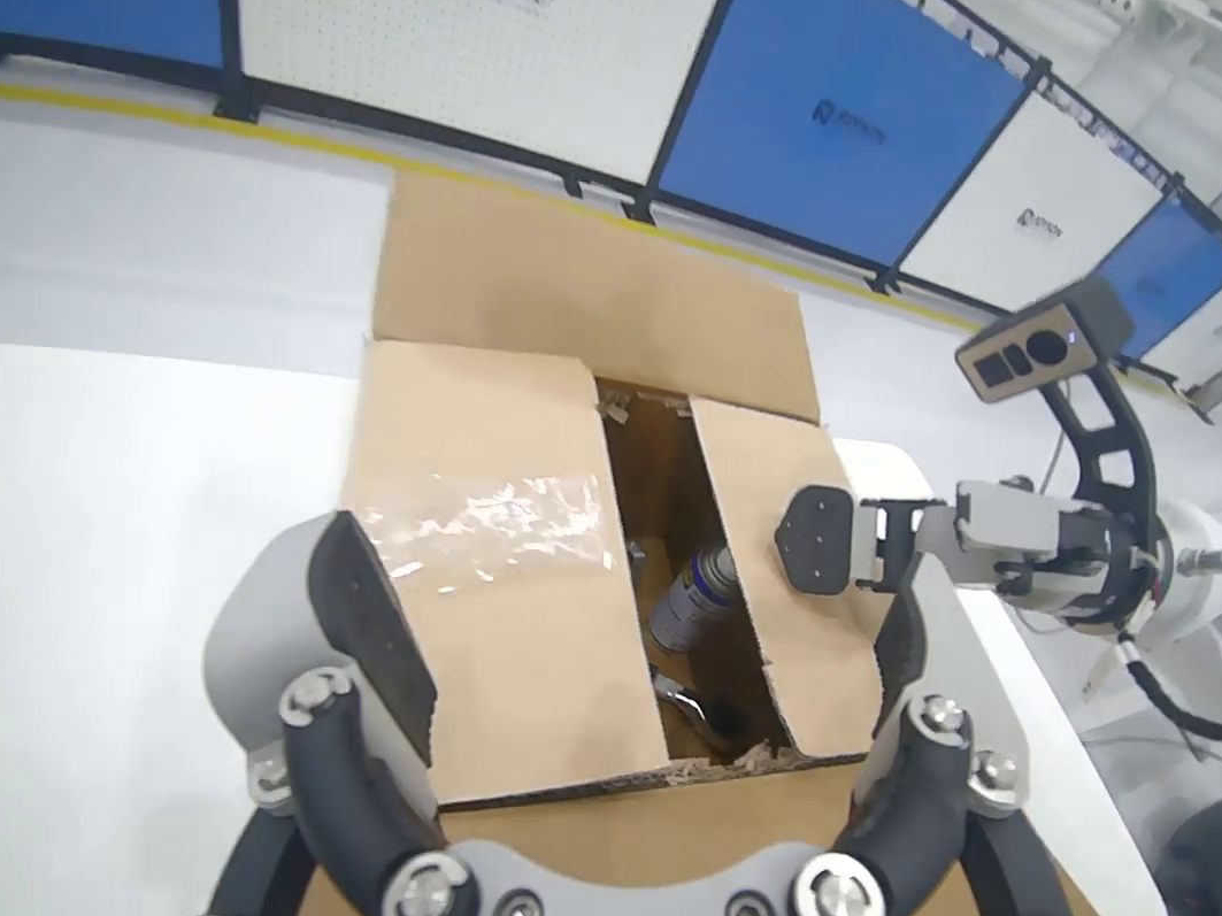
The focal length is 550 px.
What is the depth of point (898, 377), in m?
2.492
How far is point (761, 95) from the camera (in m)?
2.107
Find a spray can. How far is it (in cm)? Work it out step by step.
Location: (696, 597)
Edges: (676, 577), (714, 619)
Apparent span = √((714 - 676)² + (619 - 577)²) = 57 px
True span ≈ 3.8 cm
Distance from the camera = focal length · true span / apparent span = 550 · 3.8 / 57 = 36.7 cm
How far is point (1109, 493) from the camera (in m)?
0.241
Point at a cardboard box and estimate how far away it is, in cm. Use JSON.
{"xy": [484, 476], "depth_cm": 26.1}
